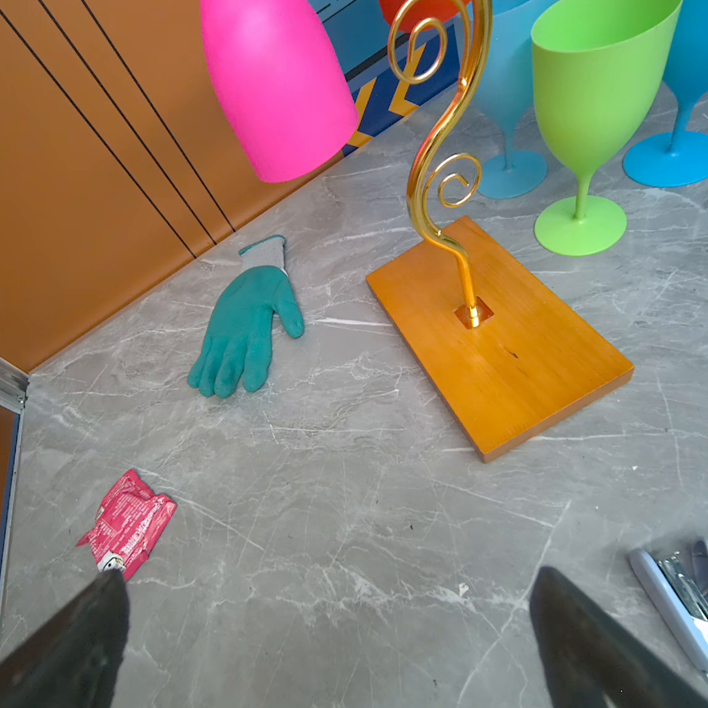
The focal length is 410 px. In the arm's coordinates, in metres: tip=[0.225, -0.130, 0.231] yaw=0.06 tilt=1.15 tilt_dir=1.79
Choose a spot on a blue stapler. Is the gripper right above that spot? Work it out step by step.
Blue stapler: at (699, 589)
Spot straight below the gripper: (448, 659)
Gap right in the image ~ 0.138 m
Gap up in the image ~ 0.023 m
Image right, in the arm's axes = (cos(yaw), sin(yaw)) = (cos(0.06), sin(0.06)) = (0.998, 0.060)
Image up, in the arm's axes = (-sin(yaw), cos(yaw)) = (-0.060, 0.998)
Move = gap right * image right + gap up * image up = 0.138 * (0.998, 0.060) + 0.023 * (-0.060, 0.998) = (0.136, 0.031) m
New position = tip + move = (0.225, -0.130) + (0.136, 0.031) = (0.361, -0.099) m
Distance to move = sqrt(0.136**2 + 0.031**2) = 0.139 m
Lined up (within 0.02 m)? 0.139 >= 0.02, so no
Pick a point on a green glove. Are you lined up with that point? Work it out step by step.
Green glove: at (236, 349)
Spot straight below the gripper: (448, 659)
Gap right in the image ~ -0.175 m
Gap up in the image ~ 0.266 m
Image right, in the arm's axes = (cos(yaw), sin(yaw)) = (cos(0.06), sin(0.06)) = (0.998, 0.060)
Image up, in the arm's axes = (-sin(yaw), cos(yaw)) = (-0.060, 0.998)
Move = gap right * image right + gap up * image up = -0.175 * (0.998, 0.060) + 0.266 * (-0.060, 0.998) = (-0.191, 0.255) m
New position = tip + move = (0.225, -0.130) + (-0.191, 0.255) = (0.034, 0.125) m
Distance to move = sqrt((-0.191)**2 + 0.255**2) = 0.319 m
Lined up (within 0.02 m)? 0.319 >= 0.02, so no
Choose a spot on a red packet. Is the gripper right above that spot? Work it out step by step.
Red packet: at (133, 515)
Spot straight below the gripper: (448, 659)
Gap right in the image ~ -0.271 m
Gap up in the image ~ 0.114 m
Image right, in the arm's axes = (cos(yaw), sin(yaw)) = (cos(0.06), sin(0.06)) = (0.998, 0.060)
Image up, in the arm's axes = (-sin(yaw), cos(yaw)) = (-0.060, 0.998)
Move = gap right * image right + gap up * image up = -0.271 * (0.998, 0.060) + 0.114 * (-0.060, 0.998) = (-0.277, 0.098) m
New position = tip + move = (0.225, -0.130) + (-0.277, 0.098) = (-0.052, -0.032) m
Distance to move = sqrt((-0.277)**2 + 0.098**2) = 0.294 m
Lined up (within 0.02 m)? 0.294 >= 0.02, so no
